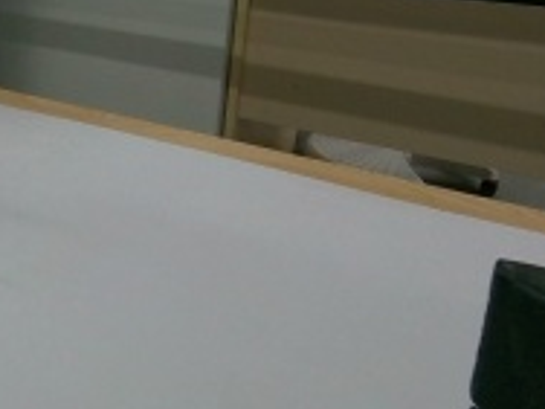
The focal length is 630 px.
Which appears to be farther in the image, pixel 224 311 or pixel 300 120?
pixel 300 120

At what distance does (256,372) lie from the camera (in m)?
0.246

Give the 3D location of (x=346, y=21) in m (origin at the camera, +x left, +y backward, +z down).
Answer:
(-0.149, -1.453, -0.393)

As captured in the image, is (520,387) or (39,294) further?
(39,294)

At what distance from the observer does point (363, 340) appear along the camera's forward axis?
0.277 m

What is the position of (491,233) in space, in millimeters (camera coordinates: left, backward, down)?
(-121, -394, 18)

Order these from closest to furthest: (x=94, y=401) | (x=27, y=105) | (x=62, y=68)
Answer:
(x=94, y=401)
(x=27, y=105)
(x=62, y=68)

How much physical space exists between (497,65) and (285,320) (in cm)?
123.1

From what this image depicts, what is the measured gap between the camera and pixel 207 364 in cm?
24.6

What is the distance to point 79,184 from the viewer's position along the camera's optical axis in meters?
0.385

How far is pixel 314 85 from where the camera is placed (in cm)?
153.0

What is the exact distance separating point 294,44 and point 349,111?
19.8 centimetres

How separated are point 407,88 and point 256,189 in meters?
1.120

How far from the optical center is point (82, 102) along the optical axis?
5.605 ft

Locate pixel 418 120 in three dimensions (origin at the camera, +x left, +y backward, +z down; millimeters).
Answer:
(-306, -1483, -180)

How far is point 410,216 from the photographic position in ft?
1.322

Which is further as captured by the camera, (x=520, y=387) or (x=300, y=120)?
(x=300, y=120)

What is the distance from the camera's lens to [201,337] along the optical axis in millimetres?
261

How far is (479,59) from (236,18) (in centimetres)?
52.4

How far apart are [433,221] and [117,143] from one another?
0.223 m

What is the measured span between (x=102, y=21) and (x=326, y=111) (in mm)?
610

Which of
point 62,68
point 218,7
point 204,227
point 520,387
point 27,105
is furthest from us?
point 62,68

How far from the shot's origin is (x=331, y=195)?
41.7 cm
